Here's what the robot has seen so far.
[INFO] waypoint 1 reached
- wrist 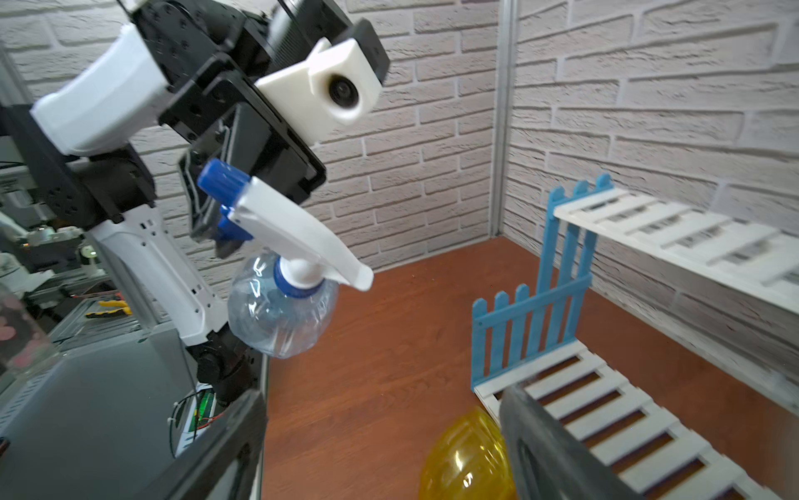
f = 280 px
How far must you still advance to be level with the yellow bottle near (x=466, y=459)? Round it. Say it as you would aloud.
Twelve centimetres
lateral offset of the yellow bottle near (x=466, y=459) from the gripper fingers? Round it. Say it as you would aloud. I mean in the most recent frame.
Right nine centimetres
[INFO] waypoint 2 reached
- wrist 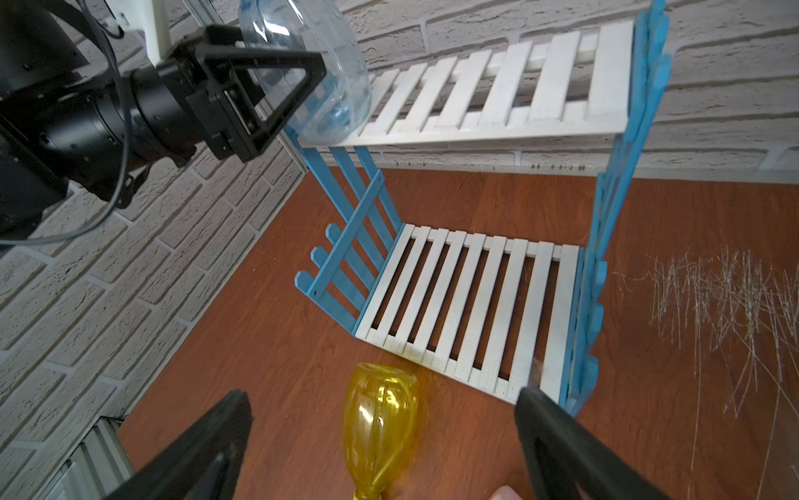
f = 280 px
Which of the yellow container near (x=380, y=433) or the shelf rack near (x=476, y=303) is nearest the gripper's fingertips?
The yellow container
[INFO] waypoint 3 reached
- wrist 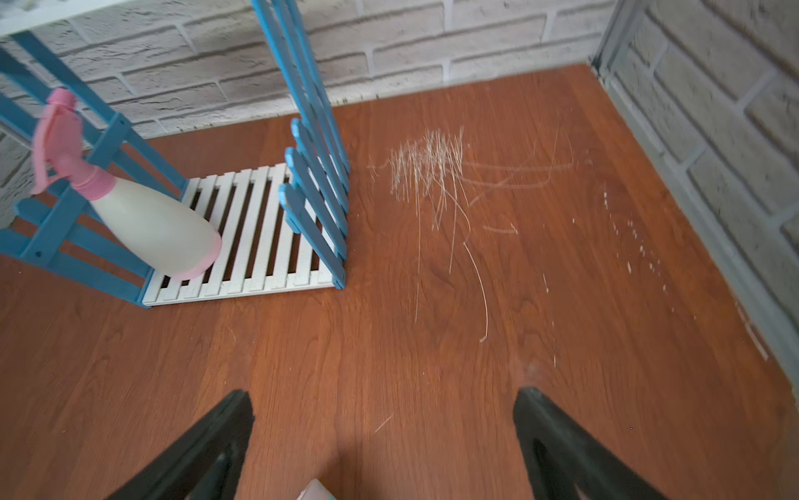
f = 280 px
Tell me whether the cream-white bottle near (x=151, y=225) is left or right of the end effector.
Left
